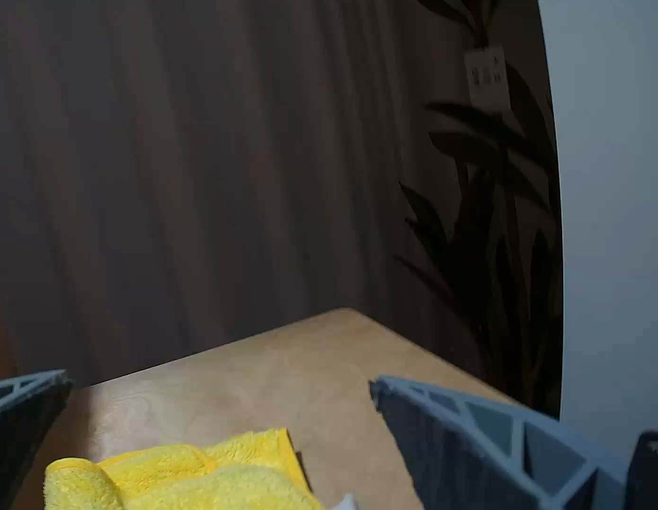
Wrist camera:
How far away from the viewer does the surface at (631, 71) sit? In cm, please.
about 48.7 centimetres
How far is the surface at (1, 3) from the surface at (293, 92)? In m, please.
about 0.691 metres
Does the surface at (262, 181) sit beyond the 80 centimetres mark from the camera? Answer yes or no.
yes
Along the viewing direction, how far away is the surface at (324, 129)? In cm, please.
about 116.5 centimetres
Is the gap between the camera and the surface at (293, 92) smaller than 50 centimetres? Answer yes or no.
no
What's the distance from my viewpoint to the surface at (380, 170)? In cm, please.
about 127.2 centimetres
